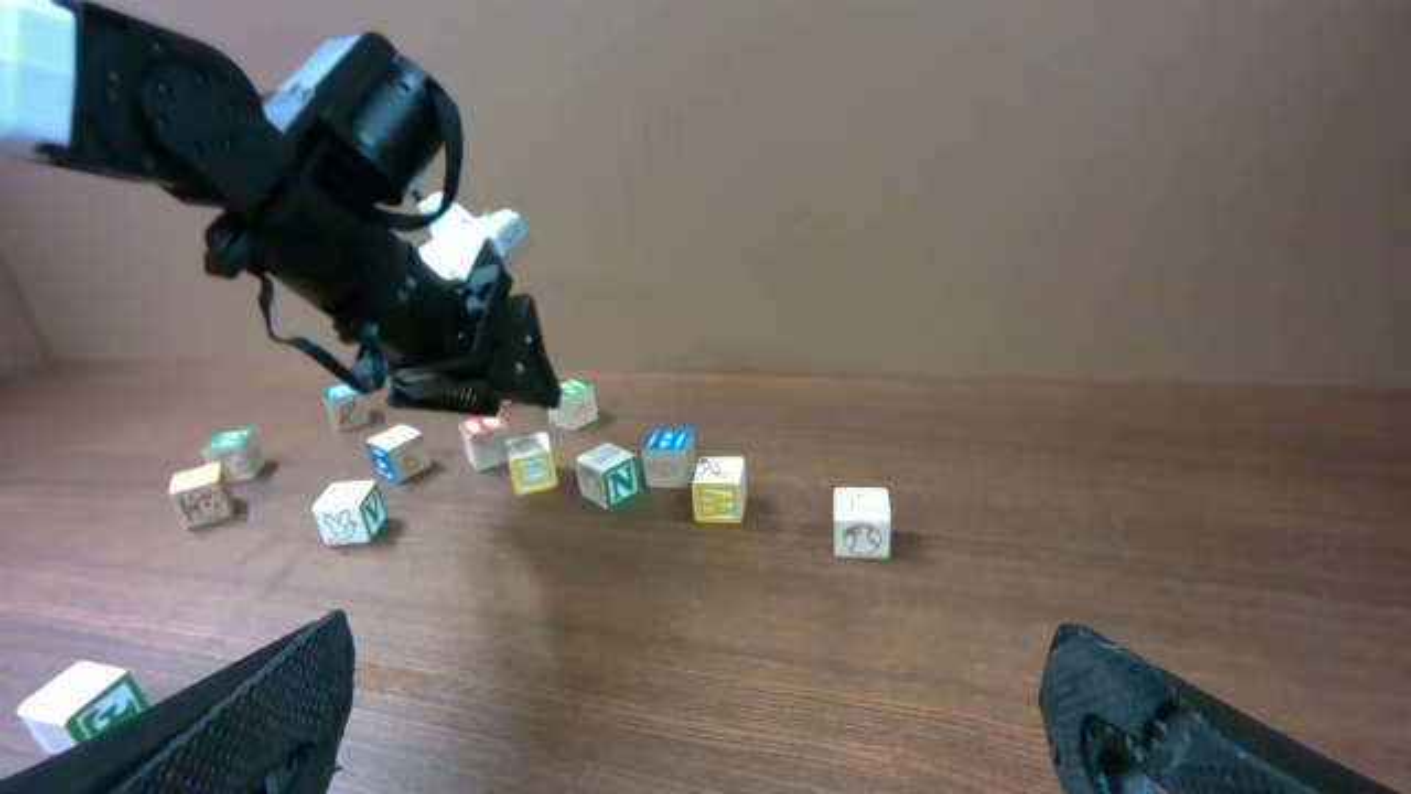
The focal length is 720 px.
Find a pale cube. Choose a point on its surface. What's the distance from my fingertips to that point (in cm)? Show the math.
Where the fingertips would meet: at (697, 657), depth ≈ 9.5 cm
Pale cube: at (860, 503), depth ≈ 39.8 cm
Ahead = object depth - fingertip depth = 39.8 - 9.5 = 30.3 cm
Right of the fingertips ≈ 9.0 cm
Down from the fingertips ≈ 2.6 cm
Distance = sqrt(ahead^2 + right^2 + down^2) = sqrt(30.3^2 + 9.0^2 + 2.6^2) = 31.7 cm
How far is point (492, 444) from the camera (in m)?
0.531
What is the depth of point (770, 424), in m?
0.561
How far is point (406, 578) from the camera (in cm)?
41.8
